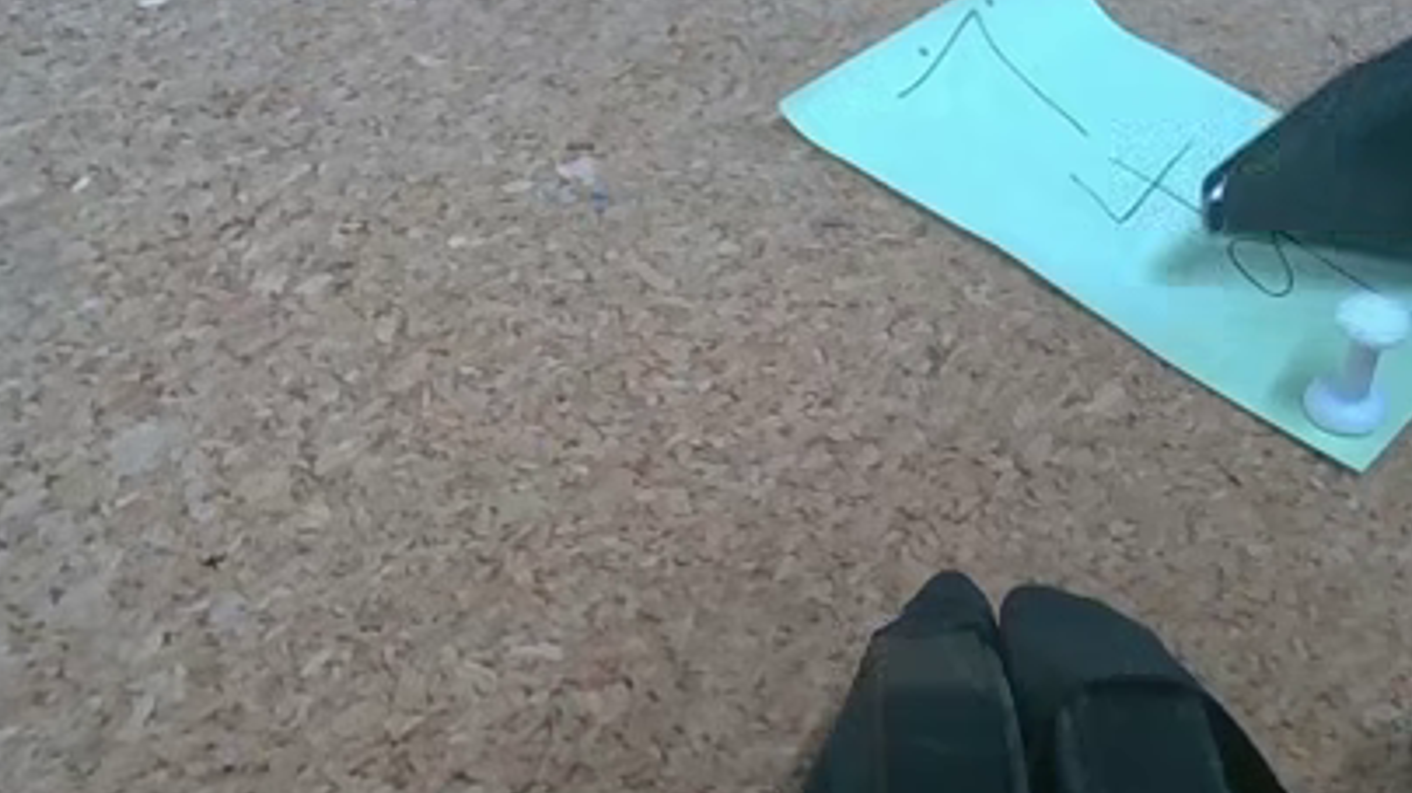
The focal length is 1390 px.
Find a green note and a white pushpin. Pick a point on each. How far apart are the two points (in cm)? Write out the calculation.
Green note: pixel (1032, 124), depth ≈ 15.9 cm
White pushpin: pixel (1343, 403), depth ≈ 13.1 cm
Difference across the image ≈ 4.4 cm
Depth difference = 15.9 - 13.1 = 2.8 cm
Distance = sqrt(difference across the image^2 + depth difference^2) = sqrt(4.4^2 + 2.8^2) = 5.2 cm
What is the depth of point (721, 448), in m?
0.120
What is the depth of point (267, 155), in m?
0.139
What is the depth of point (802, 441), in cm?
12.1
